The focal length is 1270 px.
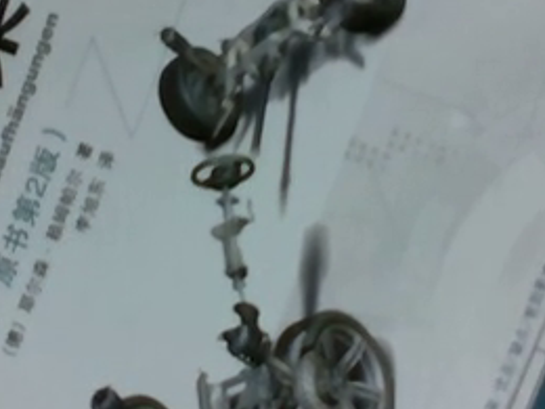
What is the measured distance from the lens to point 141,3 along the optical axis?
30.8 centimetres

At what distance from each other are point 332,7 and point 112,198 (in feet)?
0.23

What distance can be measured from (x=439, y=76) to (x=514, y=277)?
4.7cm

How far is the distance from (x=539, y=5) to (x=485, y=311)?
67 millimetres

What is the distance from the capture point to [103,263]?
30.6 centimetres

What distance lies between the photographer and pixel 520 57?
0.28 meters

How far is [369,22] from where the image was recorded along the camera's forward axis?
29.1cm

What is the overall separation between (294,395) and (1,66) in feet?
0.37

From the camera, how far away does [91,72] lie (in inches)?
12.25

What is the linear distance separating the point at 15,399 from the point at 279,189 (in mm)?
85

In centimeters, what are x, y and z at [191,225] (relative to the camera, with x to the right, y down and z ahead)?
(-1.9, 0.5, 30.0)

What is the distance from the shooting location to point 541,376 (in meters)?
0.27

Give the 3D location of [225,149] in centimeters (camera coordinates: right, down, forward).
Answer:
(-1.1, -1.3, 29.9)

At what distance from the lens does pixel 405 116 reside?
0.941ft

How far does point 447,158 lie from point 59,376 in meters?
0.11

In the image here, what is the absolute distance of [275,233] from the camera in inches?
11.56

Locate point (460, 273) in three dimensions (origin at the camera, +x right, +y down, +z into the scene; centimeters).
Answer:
(4.1, 1.5, 28.0)

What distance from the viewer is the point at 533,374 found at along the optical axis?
0.898 ft
